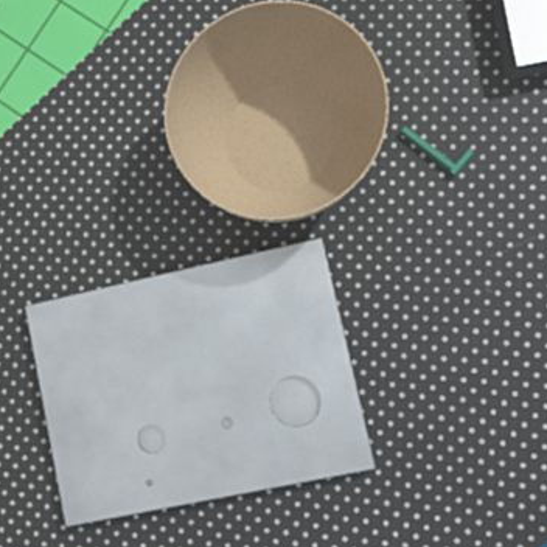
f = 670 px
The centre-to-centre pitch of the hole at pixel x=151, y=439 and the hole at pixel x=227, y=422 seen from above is 4.9 cm.
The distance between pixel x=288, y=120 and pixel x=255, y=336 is 13.9 cm.
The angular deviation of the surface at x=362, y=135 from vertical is 30°.
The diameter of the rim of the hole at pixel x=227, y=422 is 0.7 cm.
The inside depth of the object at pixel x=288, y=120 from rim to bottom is 5.9 cm.
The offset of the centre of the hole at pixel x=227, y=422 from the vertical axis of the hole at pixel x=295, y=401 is 4.4 cm.
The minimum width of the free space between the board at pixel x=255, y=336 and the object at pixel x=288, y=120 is 2.1 cm.
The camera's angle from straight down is 6°.
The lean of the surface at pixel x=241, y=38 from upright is 18°.
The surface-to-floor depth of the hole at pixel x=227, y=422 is 0.4 cm.
